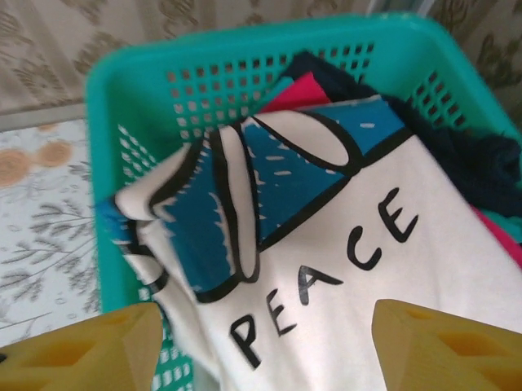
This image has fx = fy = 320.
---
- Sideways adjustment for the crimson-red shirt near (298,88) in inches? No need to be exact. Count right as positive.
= +1
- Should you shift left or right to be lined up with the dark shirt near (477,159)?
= right
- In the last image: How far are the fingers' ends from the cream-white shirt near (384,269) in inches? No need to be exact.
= 4
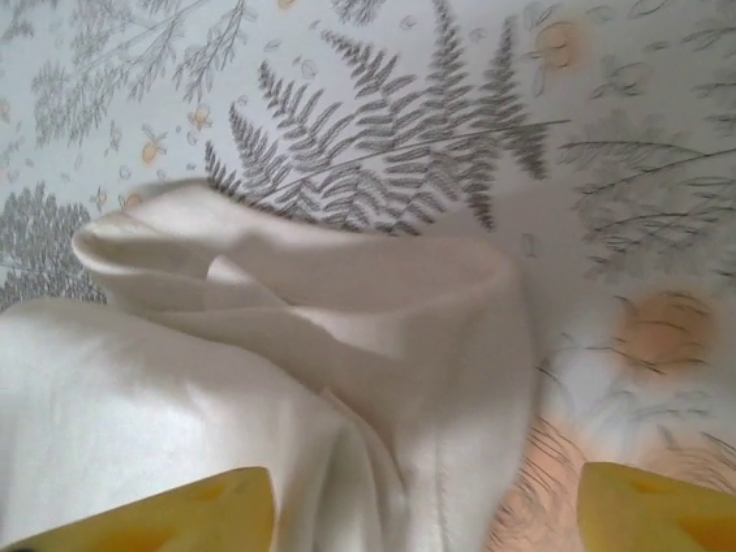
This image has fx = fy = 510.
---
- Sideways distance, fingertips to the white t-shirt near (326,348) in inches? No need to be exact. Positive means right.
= -1
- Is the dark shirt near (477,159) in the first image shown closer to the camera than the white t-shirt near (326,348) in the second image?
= Nope
